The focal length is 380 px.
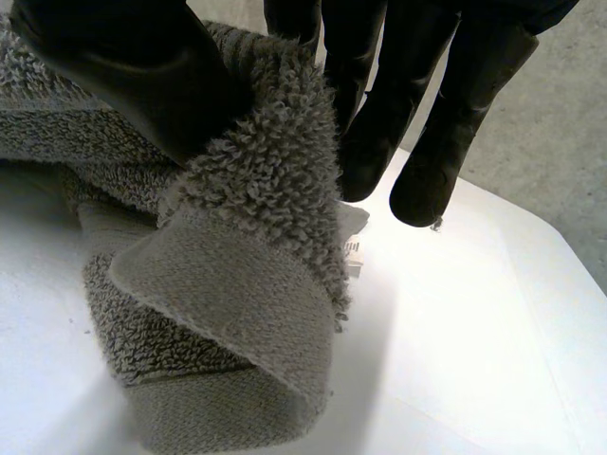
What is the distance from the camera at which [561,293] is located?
38.4 cm

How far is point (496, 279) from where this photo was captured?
0.36m

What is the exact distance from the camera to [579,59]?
1.754 ft

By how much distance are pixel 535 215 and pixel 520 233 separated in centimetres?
14.7

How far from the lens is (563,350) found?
29.6 cm

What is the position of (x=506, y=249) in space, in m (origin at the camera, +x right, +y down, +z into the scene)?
(0.243, 0.030, 0.436)

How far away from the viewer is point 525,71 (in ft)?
1.84

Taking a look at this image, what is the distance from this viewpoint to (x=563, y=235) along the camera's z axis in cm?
62.6

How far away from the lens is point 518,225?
540 mm

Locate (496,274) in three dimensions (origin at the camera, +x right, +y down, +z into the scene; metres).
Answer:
(0.195, 0.050, 0.370)

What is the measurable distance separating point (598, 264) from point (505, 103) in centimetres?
31.9

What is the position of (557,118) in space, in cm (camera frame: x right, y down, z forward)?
(39.5, -16.4, 56.9)

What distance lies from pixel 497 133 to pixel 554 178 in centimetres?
11.8

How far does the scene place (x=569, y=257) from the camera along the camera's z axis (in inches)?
19.45

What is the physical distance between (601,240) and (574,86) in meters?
0.26

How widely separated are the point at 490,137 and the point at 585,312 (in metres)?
0.34

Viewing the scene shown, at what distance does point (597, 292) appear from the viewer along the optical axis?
41.9 centimetres

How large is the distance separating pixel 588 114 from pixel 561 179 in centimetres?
10.3
